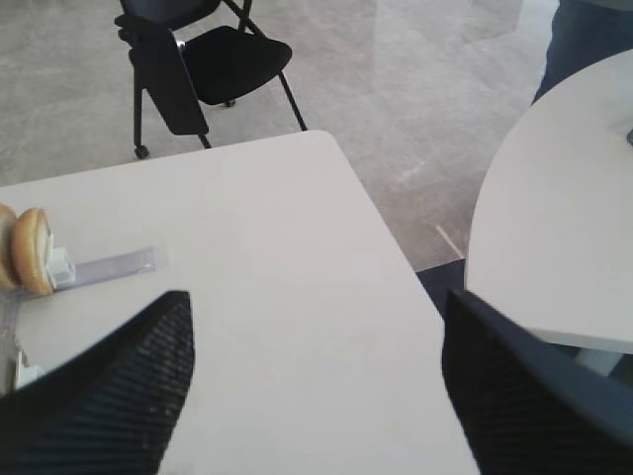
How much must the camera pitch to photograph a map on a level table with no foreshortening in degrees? 45 degrees
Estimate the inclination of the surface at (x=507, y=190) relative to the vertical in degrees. 90 degrees
